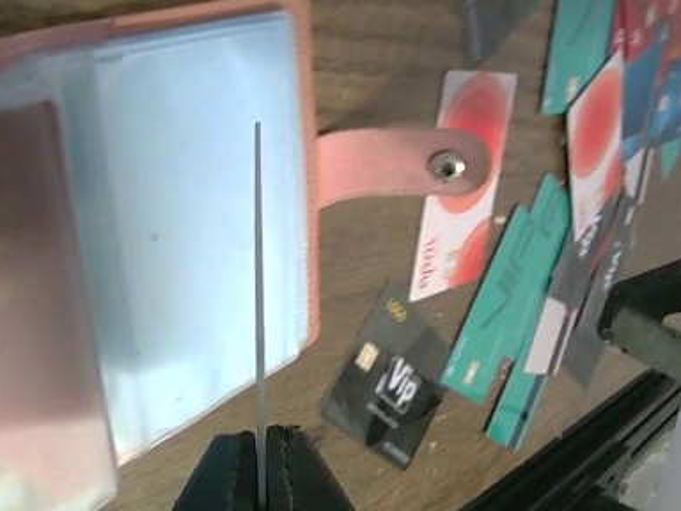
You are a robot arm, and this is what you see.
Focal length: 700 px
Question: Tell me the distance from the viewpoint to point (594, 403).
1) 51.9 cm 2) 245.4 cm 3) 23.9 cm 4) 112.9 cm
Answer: 1

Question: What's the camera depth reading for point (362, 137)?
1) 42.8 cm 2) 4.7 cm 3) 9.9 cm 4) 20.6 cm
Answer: 4

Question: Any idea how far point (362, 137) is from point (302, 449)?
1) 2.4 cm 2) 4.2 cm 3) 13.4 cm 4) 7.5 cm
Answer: 3

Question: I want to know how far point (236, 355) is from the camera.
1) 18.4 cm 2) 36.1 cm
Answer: 1

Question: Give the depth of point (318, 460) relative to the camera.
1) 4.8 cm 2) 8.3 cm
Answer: 2

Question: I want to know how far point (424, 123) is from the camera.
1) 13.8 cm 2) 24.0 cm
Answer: 2

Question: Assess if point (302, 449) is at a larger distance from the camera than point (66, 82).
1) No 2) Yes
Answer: 1

